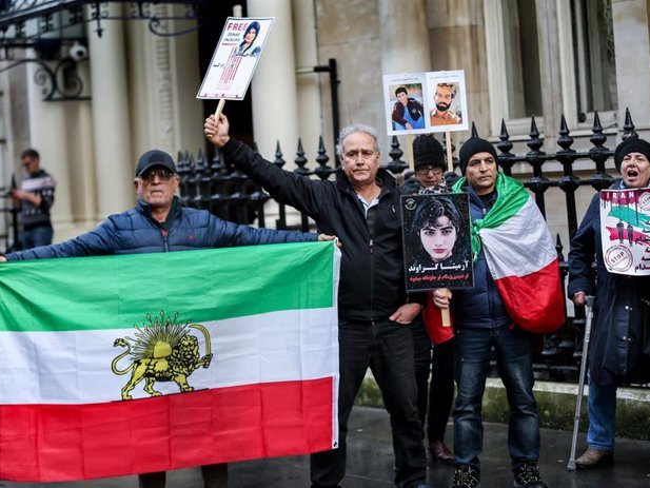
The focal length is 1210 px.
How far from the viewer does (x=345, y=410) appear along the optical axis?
6.59m

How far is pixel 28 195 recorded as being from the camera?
13928mm

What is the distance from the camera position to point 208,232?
261 inches

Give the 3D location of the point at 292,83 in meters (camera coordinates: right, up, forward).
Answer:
(-0.35, 1.70, 12.89)

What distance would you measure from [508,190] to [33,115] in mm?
10724

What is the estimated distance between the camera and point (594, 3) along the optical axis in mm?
11174

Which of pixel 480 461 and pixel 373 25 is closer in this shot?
pixel 480 461

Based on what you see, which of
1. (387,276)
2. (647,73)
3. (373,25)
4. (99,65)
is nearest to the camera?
(387,276)

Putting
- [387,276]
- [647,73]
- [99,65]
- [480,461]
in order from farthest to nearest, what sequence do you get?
1. [99,65]
2. [647,73]
3. [480,461]
4. [387,276]

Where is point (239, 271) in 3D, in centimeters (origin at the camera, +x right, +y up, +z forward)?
(-46, -15, 656)

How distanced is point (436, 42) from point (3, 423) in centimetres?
715

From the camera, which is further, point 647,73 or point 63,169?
point 63,169

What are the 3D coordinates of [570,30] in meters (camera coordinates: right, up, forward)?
(2.25, 1.96, 11.15)

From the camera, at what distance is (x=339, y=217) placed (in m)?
6.54

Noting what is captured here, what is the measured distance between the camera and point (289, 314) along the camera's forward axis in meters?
6.59

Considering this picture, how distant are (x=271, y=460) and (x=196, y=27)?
23.4 feet

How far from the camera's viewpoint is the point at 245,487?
742cm

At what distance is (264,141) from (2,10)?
11.1 feet

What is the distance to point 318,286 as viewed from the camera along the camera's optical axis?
6.55 metres

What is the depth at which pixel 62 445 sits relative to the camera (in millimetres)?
6307

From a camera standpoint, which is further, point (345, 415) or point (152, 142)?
point (152, 142)

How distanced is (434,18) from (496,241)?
5.96m

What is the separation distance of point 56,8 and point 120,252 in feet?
22.0
